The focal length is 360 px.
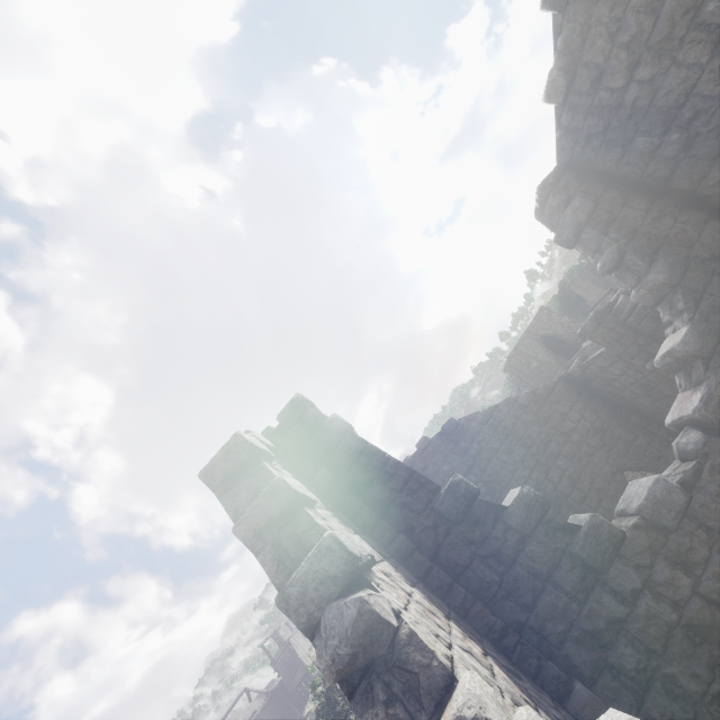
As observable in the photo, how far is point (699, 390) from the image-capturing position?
19.1ft

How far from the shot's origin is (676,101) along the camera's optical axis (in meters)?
6.16

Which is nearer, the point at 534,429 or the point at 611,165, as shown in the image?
the point at 611,165

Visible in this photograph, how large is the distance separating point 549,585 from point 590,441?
11.0 metres

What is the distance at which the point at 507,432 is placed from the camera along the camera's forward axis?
14.8 m

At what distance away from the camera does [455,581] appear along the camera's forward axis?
17.1ft

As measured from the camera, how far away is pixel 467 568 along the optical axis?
5406 millimetres

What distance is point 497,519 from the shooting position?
5590 millimetres

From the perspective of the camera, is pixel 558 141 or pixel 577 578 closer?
pixel 577 578

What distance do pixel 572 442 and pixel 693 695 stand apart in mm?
10777

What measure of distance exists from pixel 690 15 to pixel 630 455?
520 inches

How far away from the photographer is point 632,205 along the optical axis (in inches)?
294

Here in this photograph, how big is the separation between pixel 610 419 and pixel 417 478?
12.2 metres

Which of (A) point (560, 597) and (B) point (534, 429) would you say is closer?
(A) point (560, 597)

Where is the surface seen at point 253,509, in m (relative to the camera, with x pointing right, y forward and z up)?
(-1.17, 3.97, -1.64)

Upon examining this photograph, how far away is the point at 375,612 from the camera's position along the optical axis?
2723 millimetres

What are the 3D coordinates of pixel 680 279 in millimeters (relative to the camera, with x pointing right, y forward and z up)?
(5831, 6559, 1465)

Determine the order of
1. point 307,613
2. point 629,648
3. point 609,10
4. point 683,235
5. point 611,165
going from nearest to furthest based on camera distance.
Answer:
point 307,613 < point 629,648 < point 609,10 < point 683,235 < point 611,165

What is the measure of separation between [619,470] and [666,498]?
33.0 feet

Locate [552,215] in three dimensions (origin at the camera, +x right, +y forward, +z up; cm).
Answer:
(437, 816, 328)

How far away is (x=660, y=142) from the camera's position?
6.73 meters

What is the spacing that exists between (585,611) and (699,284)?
5.90 m

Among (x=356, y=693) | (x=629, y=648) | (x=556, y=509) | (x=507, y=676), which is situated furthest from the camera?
(x=556, y=509)
